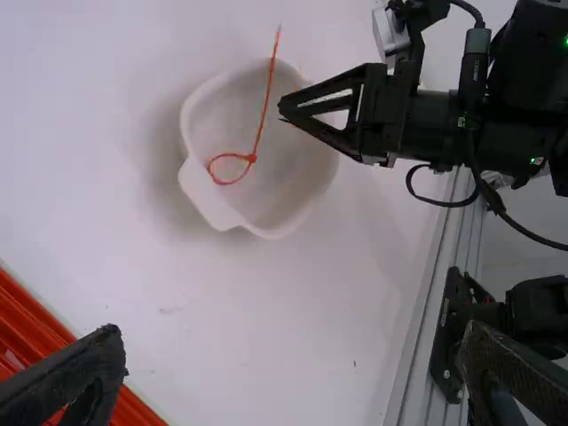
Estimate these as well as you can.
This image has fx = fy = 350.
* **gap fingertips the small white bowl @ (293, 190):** 29 cm
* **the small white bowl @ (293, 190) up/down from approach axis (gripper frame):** down: 7 cm
